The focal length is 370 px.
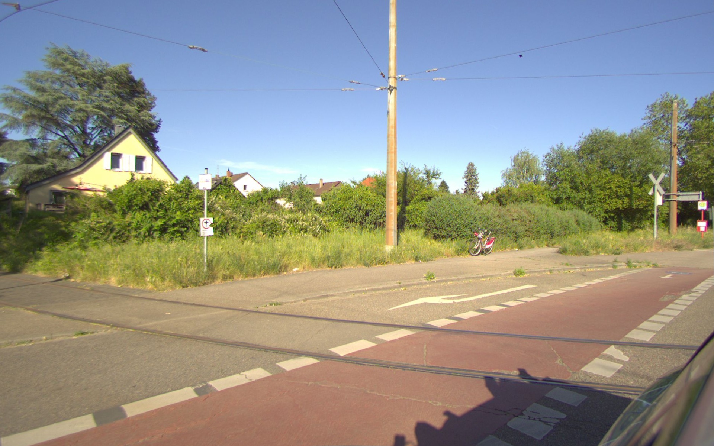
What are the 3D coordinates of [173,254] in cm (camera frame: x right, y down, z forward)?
(-459, 88, 950)

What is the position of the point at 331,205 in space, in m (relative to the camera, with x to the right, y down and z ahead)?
(-1.02, -0.61, 17.89)

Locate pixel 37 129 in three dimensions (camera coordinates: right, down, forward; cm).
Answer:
(-3244, -882, 3807)

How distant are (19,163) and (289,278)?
35811 mm

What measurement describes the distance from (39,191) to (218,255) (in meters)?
25.0

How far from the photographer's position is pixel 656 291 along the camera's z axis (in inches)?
331

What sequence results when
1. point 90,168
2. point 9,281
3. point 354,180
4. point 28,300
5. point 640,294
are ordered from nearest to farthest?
1. point 28,300
2. point 640,294
3. point 9,281
4. point 354,180
5. point 90,168

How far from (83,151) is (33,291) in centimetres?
3524

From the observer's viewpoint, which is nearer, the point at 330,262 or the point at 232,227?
the point at 330,262

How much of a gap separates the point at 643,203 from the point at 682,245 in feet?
44.5

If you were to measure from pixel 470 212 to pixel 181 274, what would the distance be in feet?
40.4

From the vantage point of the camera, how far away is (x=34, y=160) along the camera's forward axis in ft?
112

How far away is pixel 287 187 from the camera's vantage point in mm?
21370

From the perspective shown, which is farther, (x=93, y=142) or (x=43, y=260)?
(x=93, y=142)

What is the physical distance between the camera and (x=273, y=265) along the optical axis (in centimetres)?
926

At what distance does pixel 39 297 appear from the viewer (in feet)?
23.8

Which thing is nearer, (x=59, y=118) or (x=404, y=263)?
(x=404, y=263)

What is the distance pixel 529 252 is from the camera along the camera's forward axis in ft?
55.2

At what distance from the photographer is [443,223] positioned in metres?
16.1

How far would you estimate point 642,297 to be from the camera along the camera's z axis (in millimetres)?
7706

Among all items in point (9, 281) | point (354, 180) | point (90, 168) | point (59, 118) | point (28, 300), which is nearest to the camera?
point (28, 300)

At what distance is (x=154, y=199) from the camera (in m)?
12.4

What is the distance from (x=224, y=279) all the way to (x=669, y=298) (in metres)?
9.56
